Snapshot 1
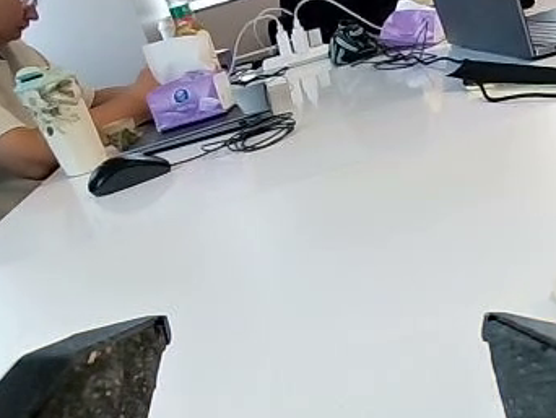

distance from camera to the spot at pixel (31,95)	30.0 inches
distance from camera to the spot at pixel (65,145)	31.1 inches
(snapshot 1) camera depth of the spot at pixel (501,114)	20.9 inches
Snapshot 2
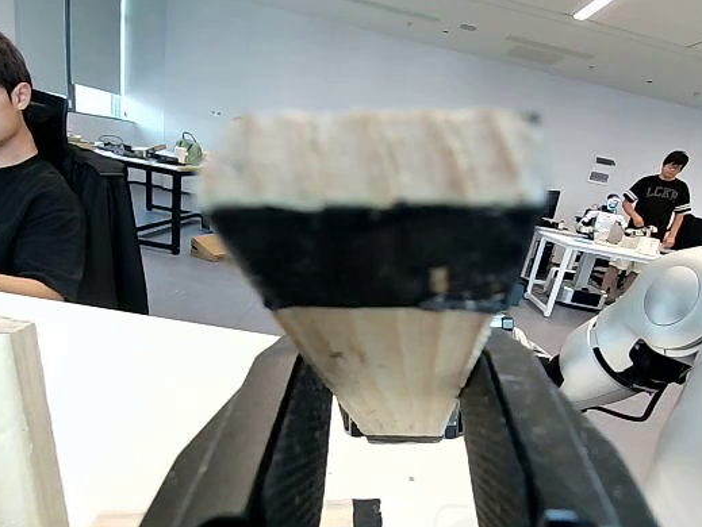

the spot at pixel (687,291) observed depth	11.0 inches
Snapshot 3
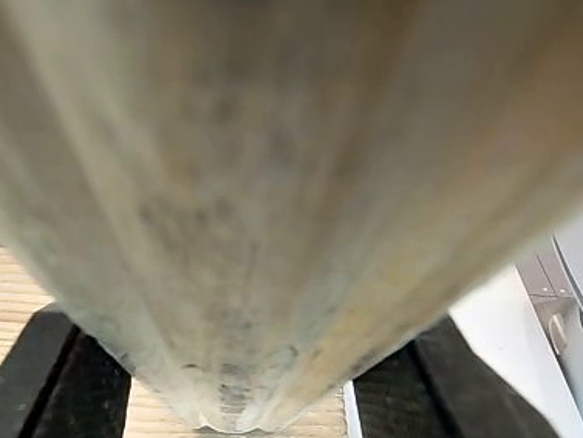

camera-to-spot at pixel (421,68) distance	1.4 inches
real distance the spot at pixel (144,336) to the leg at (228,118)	1.6 inches
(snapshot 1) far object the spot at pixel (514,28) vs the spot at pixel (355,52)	The spot at pixel (355,52)
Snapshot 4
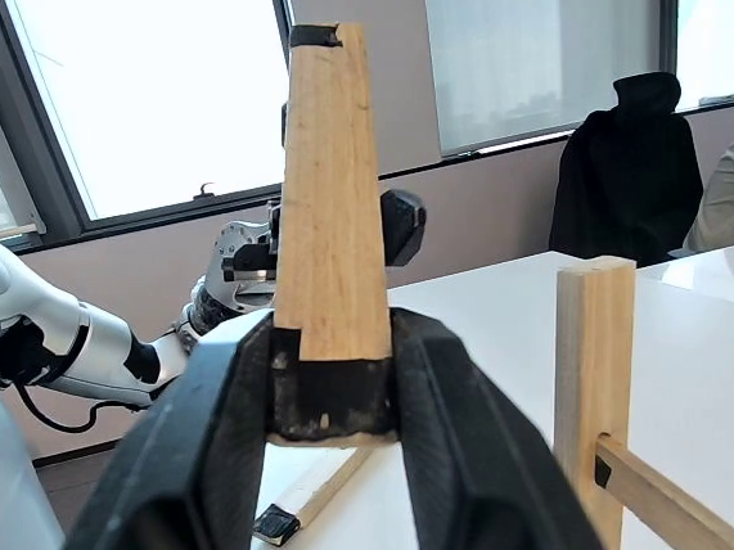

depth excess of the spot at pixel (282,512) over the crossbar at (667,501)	6.7 inches
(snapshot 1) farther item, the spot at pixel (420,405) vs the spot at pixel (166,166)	The spot at pixel (166,166)
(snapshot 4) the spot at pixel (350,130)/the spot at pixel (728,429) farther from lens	The spot at pixel (728,429)
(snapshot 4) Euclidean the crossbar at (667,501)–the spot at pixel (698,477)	8.8 inches
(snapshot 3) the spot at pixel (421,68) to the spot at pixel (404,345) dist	1.8 inches
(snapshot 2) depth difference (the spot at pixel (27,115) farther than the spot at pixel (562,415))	36.1 inches
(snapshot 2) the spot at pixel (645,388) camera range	12.7 inches
